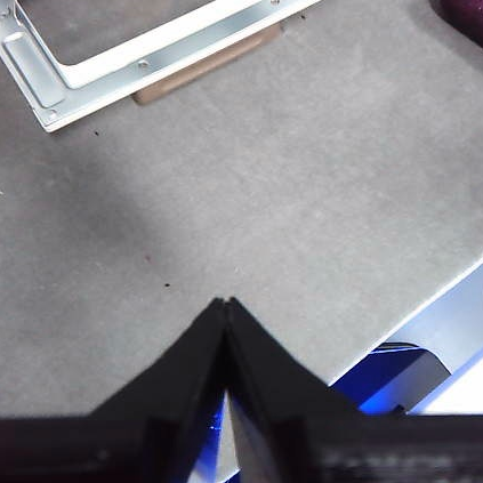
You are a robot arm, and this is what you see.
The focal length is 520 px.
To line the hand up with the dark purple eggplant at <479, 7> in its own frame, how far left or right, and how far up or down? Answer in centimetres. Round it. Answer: right by 22 cm, up by 8 cm
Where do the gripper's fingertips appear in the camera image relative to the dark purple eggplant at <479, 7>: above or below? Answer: below
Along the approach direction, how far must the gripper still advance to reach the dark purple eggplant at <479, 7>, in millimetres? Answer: 379 mm
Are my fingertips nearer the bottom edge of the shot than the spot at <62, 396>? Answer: no
